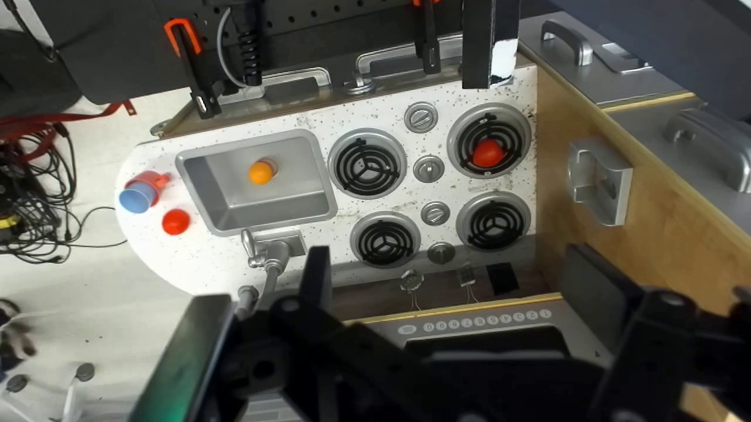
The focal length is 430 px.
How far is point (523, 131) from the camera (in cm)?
69.7
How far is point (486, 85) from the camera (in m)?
0.530
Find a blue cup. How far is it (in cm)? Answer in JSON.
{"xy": [137, 196], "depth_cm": 69.6}
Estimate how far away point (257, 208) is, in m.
0.828
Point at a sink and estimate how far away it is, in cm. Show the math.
Location: (300, 176)
Opposite edges: (191, 197), (327, 171)
Apparent span = √((327 − 191)² + (197 − 171)²) = 138 px
Actual span ≈ 25.1 cm
Depth = focal length × actual span ÷ apparent span = 430 × 25.1 ÷ 138 = 78.2 cm
